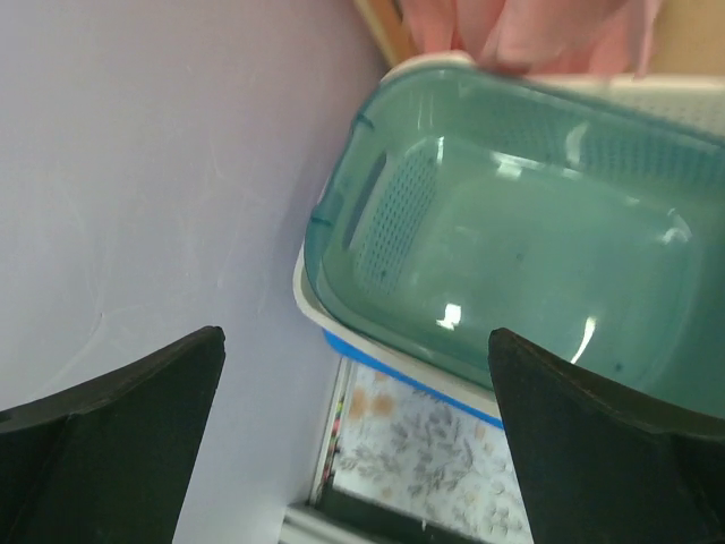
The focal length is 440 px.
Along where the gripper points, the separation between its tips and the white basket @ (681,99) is 251 mm.
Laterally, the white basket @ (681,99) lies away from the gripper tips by 257 mm to the right.
